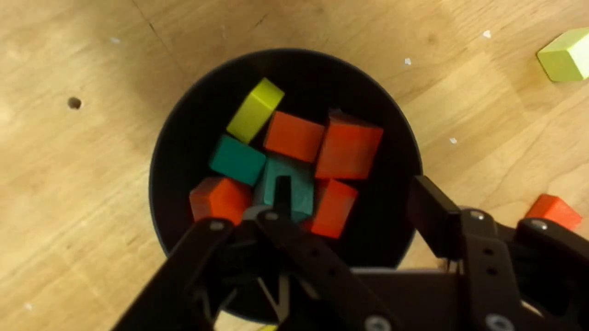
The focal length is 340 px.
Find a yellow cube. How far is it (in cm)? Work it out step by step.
Location: (255, 110)
Edges: (236, 137), (274, 84)
Size in pixels = sqrt((274 - 236)^2 + (137 - 84)^2) = 65 px
Real size ≈ 4.4 cm
Depth = focal length * real size / size in pixels = 340 * 4.4 / 65 = 23.0 cm
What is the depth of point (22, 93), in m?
0.250
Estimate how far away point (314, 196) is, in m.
0.248
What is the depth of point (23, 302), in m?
0.261
